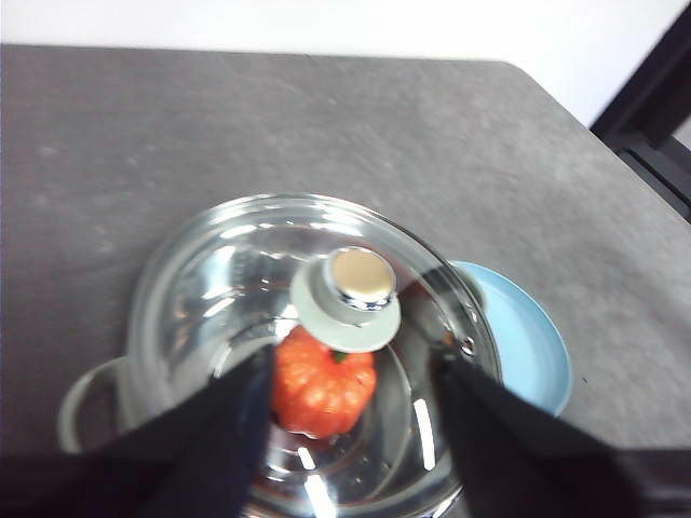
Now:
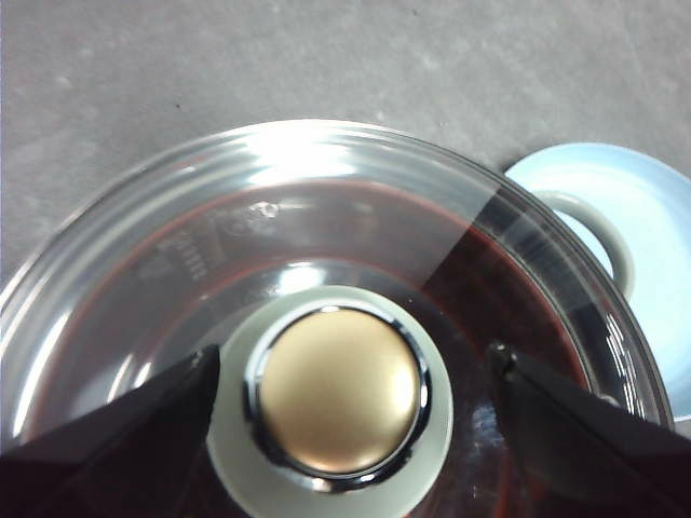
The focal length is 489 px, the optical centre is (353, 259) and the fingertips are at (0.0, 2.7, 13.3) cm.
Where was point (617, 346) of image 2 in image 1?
[473, 320]
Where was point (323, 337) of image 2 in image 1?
[355, 259]
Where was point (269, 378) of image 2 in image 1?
[335, 267]
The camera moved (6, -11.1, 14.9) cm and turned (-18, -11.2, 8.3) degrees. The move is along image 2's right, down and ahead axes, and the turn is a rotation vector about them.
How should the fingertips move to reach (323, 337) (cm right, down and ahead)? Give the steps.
Same point in image 1: (355, 259)
Lens distortion: small
Without the rotation = (355, 259) rotated by (18, 11.2, -8.3) degrees = (443, 91)
Disparity in y = 91 − 337 = -246 px
Pixels from centre = 91 − 259 = -168 px
Depth = (focal length × move down − pixels from centre × move ahead) / disparity = (489 × (-11.1) − (-168) × 14.9) / (-246) = (-5427.9 − (-2503.2)) / (-246) = -2924.7 / (-246) = 11.9 cm
Right of the camera = (x − centre x) × depth / focal length = (323 − 353) × 11.9 / 489 = -0.7 cm
Down from the camera = (y − centre y) × depth / focal length = (337 − 259) × 11.9 / 489 = 1.9 cm
Offset = (right, down, depth) − fingertips = (-0.7, 1.9, 11.9) − (0.0, 2.7, 13.3) = (-0.7, -0.8, -1.4) cm
Between the fingers? maybe
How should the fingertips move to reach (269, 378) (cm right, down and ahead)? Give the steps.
Same point in image 1: (335, 267)
Lens distortion: small
Without the rotation = (335, 267) rotated by (18, 11.2, -8.3) degrees = (423, 104)
Disparity in y = 104 − 378 = -274 px
Pixels from centre = 104 − 259 = -155 px
Depth = (focal length × move down − pixels from centre × move ahead) / disparity = (489 × (-11.1) − (-155) × 14.9) / (-274) = (-5427.9 − (-2309.5)) / (-274) = -3118.4 / (-274) = 11.4 cm
Right of the camera = (x − centre x) × depth / focal length = (269 − 353) × 11.4 / 489 = -2.0 cm
Down from the camera = (y − centre y) × depth / focal length = (378 − 259) × 11.4 / 489 = 2.8 cm
Offset = (right, down, depth) − fingertips = (-2.0, 2.8, 11.4) − (0.0, 2.7, 13.3) = (-2.0, 0.1, -1.9) cm
Between the fingers? yes
